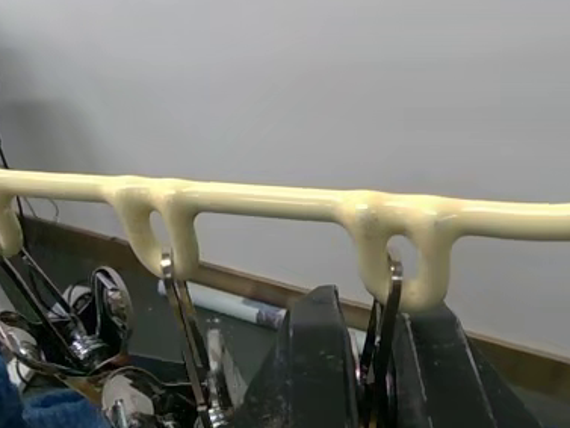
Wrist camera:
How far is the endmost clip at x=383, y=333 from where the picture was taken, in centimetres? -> 8.4 centimetres
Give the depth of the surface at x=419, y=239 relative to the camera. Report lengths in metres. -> 0.080 metres
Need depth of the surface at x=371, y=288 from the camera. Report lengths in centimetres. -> 8.6 centimetres
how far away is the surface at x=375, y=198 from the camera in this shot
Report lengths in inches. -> 3.3 inches
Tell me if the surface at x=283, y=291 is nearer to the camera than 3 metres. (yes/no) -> yes
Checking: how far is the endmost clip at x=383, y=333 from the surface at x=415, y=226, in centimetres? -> 1.6 centimetres
